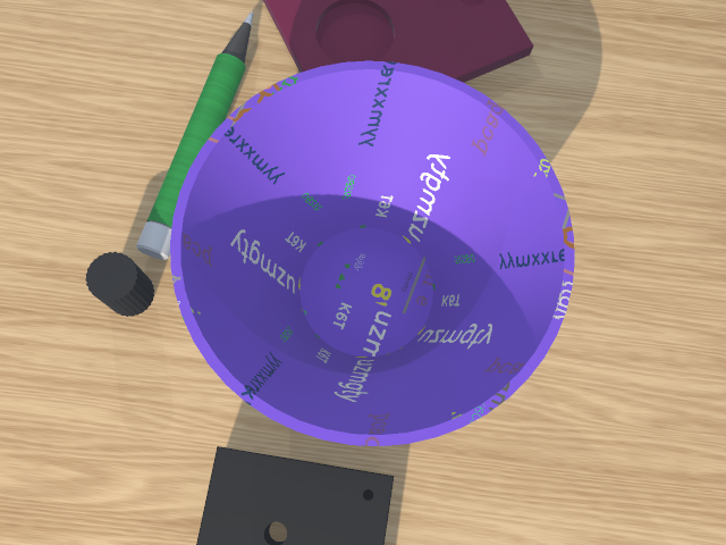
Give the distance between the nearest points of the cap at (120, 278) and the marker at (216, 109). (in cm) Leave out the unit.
0.9
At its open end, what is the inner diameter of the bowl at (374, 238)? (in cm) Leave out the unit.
14.3
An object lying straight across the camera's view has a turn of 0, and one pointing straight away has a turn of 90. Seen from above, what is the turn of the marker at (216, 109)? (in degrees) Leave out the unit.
73
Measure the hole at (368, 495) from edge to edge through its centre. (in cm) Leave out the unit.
0.4
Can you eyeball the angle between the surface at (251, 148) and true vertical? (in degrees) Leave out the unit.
27
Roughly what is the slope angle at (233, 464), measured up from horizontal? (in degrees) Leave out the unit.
0
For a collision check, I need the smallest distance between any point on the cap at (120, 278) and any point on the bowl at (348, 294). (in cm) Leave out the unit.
4.4
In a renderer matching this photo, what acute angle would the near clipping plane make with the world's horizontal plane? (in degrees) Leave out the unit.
16
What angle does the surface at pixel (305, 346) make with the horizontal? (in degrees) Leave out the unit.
61
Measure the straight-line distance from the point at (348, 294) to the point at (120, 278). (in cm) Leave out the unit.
10.3
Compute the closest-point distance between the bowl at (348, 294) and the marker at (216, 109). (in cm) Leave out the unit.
4.7
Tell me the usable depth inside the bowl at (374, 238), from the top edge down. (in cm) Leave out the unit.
7.6
